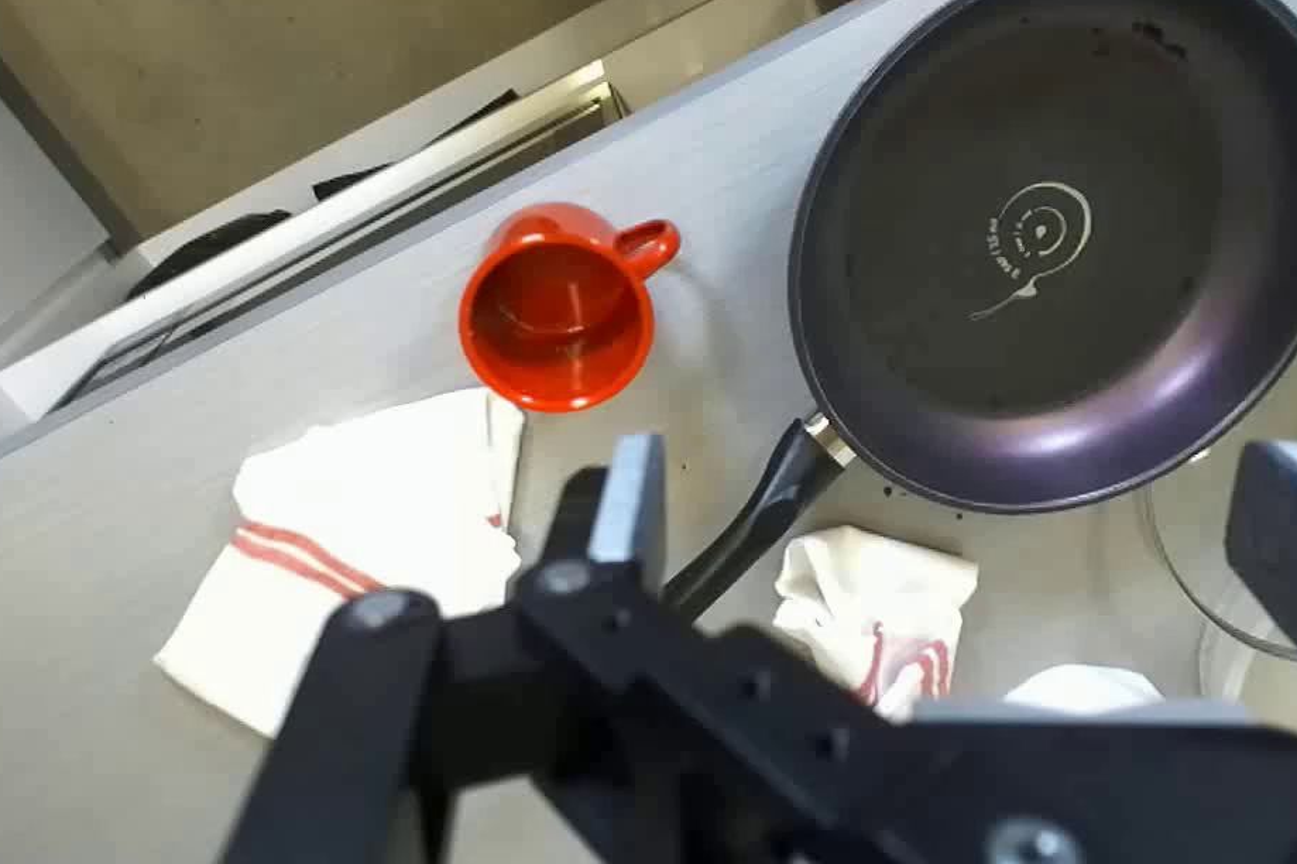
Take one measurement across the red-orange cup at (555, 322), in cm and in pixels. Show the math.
Actual size ≈ 10.9 cm
Edge pixels: (531, 412), (587, 209)
Size in the image = √((587 - 531)² + (412 - 209)²) = 211 px
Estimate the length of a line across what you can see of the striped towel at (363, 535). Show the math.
Actual size ≈ 25.1 cm
Edge pixels: (154, 656), (518, 447)
Size in the image = √((518 - 154)² + (656 - 447)²) = 420 px
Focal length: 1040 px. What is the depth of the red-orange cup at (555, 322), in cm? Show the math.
Distance = focal length · actual size / size in the image = 1040 · 10.9 / 211 = 53.7 cm
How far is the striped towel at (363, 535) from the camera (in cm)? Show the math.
Distance = focal length · actual size / size in the image = 1040 · 25.1 / 420 = 62.2 cm
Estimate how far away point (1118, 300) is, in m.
0.630
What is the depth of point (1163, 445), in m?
0.628
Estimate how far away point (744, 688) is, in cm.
9.0
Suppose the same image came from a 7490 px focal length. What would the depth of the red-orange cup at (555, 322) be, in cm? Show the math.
Distance = focal length · actual size / size in the image = 7490 · 10.9 / 211 = 386.9 cm
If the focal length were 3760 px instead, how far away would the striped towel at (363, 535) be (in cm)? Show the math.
Distance = focal length · actual size / size in the image = 3760 · 25.1 / 420 = 224.7 cm
